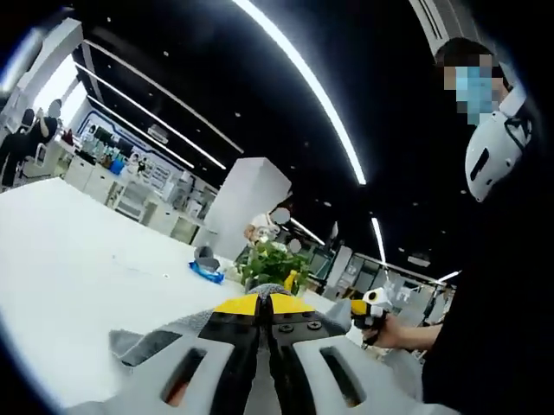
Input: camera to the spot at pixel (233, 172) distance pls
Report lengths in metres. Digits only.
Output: 4.35
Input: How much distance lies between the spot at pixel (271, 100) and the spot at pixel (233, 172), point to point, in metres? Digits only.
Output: 2.26
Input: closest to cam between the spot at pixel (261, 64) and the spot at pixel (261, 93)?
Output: spot at pixel (261, 64)
